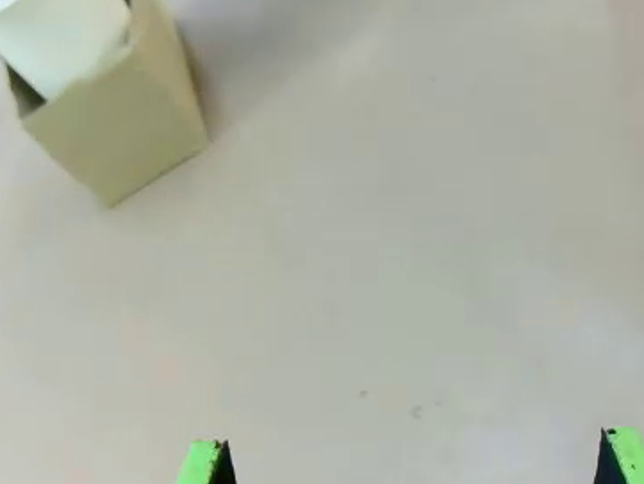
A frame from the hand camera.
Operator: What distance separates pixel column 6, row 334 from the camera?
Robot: about 39.6 cm
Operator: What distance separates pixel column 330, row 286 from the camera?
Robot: about 31.5 cm
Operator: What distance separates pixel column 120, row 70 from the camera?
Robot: about 35.1 cm
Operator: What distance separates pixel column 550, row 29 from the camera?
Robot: about 35.3 cm
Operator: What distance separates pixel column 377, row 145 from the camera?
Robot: about 35.3 cm
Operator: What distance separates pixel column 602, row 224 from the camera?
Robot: about 27.6 cm
